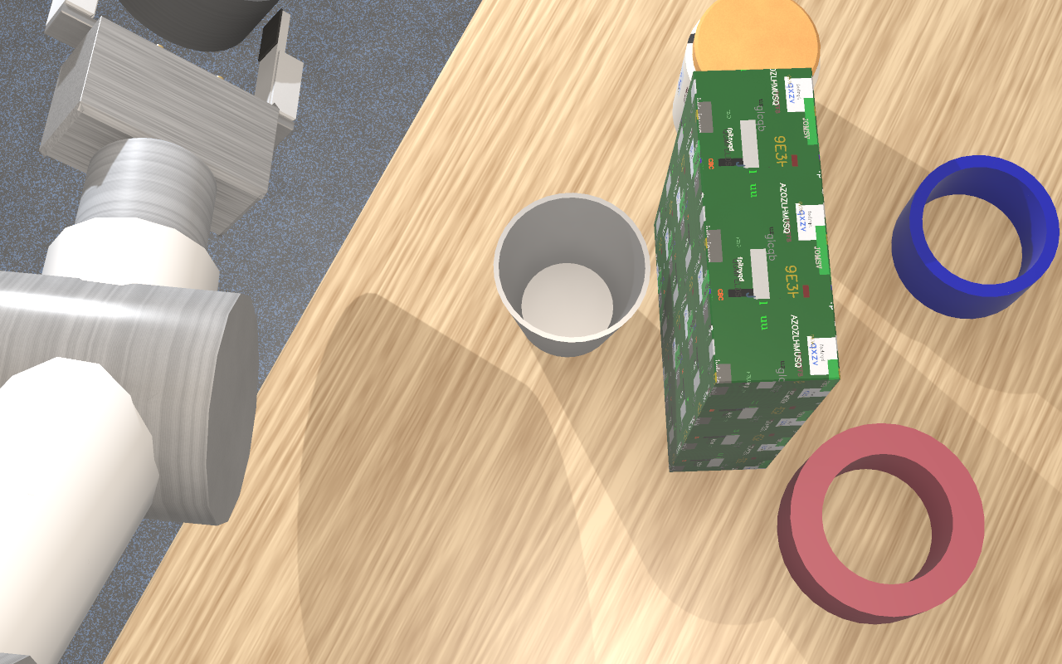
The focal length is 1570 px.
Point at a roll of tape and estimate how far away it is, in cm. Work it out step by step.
Location: (937, 496)
Edges: (809, 598), (953, 454)
Apparent span = sqrt((953 - 809)^2 + (598 - 454)^2) = 204 px
True span ≈ 11.9 cm
Distance from the camera = focal length * true span / apparent span = 1570 * 11.9 / 204 = 91.6 cm
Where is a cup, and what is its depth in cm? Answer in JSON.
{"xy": [571, 271], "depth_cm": 99.7}
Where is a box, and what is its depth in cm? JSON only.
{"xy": [743, 270], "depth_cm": 75.9}
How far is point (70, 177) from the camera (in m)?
1.907
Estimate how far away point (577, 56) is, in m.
1.041
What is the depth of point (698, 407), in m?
0.813
